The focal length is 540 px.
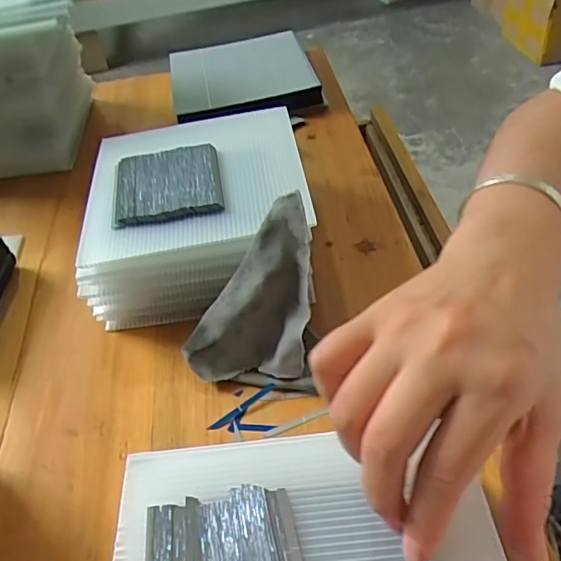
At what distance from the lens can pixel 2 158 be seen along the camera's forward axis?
537 millimetres

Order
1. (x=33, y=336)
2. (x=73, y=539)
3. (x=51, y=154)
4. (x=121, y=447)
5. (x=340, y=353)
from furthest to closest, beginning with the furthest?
(x=51, y=154)
(x=33, y=336)
(x=121, y=447)
(x=73, y=539)
(x=340, y=353)

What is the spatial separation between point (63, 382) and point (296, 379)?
0.540 feet

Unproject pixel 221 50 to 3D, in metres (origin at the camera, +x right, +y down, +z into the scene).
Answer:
(-0.071, -0.279, 0.651)

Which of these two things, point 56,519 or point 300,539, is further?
point 56,519

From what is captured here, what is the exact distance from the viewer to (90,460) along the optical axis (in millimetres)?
330

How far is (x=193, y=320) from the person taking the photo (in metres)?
0.396

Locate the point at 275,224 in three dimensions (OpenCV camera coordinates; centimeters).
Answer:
(-0.3, -3.5, 33.2)

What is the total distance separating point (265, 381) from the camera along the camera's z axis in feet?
1.144

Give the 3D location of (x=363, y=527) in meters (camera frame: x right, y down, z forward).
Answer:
(0.036, 0.106, 0.230)

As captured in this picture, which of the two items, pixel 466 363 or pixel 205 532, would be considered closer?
pixel 466 363

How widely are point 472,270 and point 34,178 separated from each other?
46.9 cm

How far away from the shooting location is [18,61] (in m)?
0.466

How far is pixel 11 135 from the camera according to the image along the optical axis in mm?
521

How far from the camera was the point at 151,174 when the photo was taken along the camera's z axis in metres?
0.402

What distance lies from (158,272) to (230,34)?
7.503 ft

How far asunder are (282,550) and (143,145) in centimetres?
32.4

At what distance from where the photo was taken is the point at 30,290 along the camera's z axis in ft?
1.443

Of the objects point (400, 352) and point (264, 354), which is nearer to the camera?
point (400, 352)

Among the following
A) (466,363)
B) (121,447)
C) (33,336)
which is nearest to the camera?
(466,363)

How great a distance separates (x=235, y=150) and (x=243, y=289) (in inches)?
5.21

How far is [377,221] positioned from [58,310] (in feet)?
0.878

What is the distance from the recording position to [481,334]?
0.195 metres
